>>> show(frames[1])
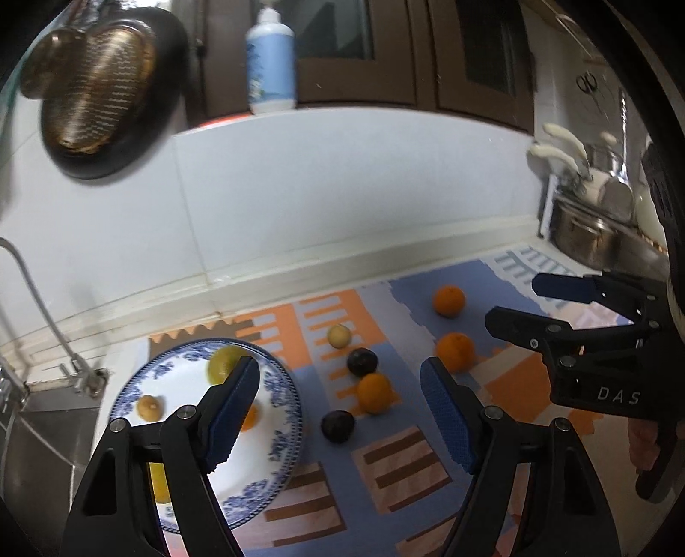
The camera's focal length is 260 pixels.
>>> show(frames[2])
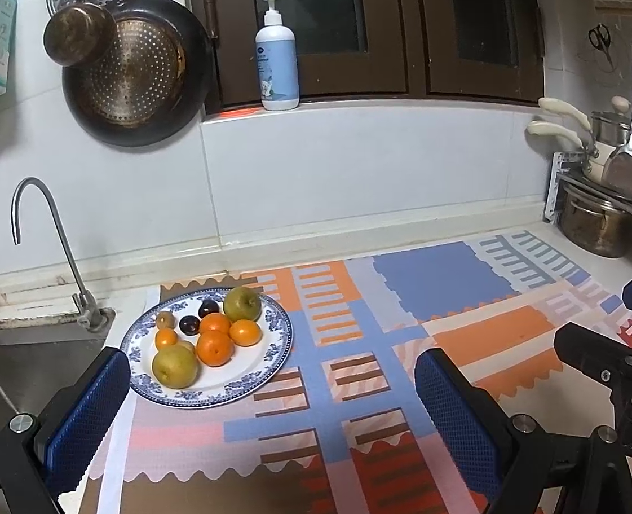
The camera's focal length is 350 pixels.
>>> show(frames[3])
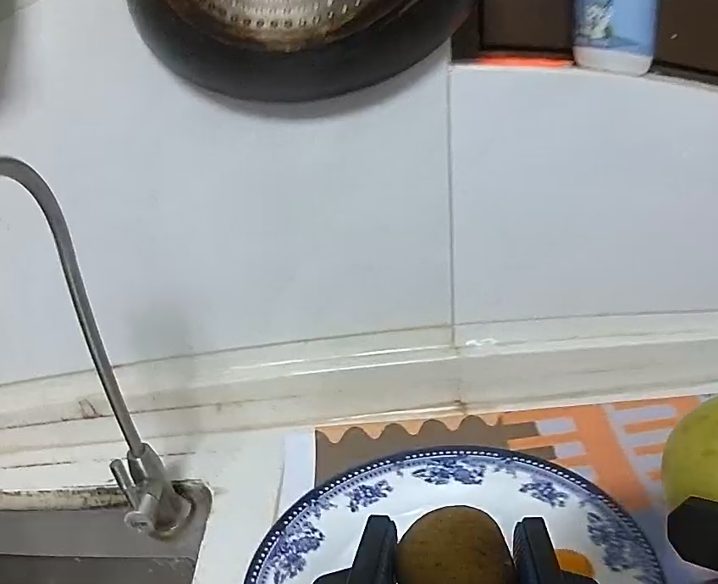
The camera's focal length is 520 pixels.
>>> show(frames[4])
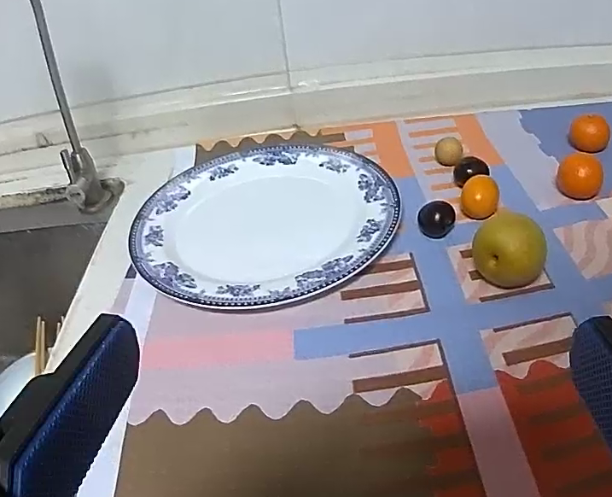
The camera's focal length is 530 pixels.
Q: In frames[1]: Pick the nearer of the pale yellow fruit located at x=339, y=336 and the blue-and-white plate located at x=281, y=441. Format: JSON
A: {"answer": "blue-and-white plate"}
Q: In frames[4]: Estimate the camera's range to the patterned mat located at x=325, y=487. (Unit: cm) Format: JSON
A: {"answer_cm": 24.2}
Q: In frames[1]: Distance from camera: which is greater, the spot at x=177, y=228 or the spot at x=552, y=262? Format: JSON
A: {"answer": "spot at x=552, y=262"}
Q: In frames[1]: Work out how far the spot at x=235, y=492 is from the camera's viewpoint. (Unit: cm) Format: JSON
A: {"answer_cm": 14.5}
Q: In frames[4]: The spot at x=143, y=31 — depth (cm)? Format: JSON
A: {"answer_cm": 50.8}
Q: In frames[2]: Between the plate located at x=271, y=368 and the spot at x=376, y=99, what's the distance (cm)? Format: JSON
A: {"answer_cm": 47.9}
